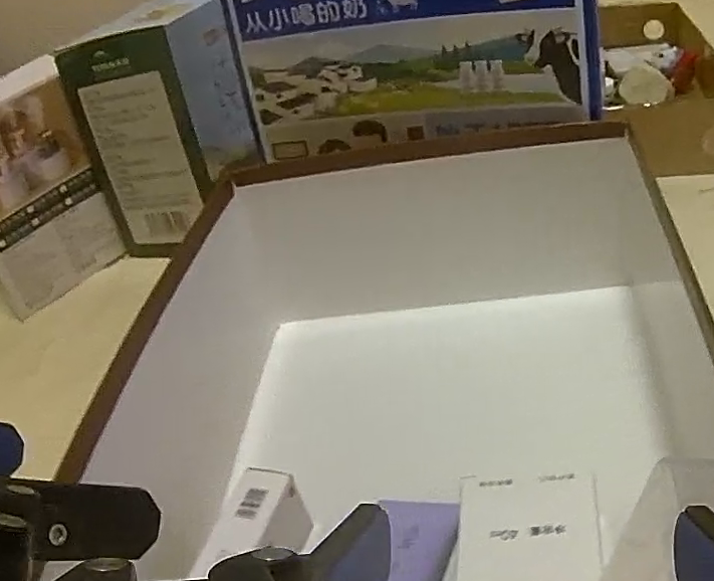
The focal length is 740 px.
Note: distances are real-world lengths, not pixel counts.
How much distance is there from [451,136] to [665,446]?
0.219 meters

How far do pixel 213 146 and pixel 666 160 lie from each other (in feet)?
1.199

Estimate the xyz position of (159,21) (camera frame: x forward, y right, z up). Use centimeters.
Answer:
(53.5, -15.8, 20.2)

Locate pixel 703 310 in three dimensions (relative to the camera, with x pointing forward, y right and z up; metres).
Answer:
(0.260, 0.129, -0.006)

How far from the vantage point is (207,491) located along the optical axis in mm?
381

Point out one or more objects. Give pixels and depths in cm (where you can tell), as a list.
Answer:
- slim white carton [259, 509]: 33.5 cm
- white-lined cardboard box [684, 292]: 28.2 cm
- clear plastic case [664, 561]

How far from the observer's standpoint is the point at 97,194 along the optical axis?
2.124 ft

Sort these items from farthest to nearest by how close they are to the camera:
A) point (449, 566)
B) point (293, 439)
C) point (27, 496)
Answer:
point (293, 439)
point (449, 566)
point (27, 496)

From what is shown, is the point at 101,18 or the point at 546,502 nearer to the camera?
the point at 546,502

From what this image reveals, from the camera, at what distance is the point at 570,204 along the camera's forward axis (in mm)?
438

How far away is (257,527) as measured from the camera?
327 millimetres

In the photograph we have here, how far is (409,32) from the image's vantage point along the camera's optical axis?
1.385 ft

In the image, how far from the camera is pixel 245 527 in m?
0.328

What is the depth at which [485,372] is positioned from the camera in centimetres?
43.1

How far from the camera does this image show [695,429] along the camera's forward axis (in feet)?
0.929

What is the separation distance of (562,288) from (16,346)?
17.74 inches

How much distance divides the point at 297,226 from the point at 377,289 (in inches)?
2.66

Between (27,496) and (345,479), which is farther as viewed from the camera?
(345,479)
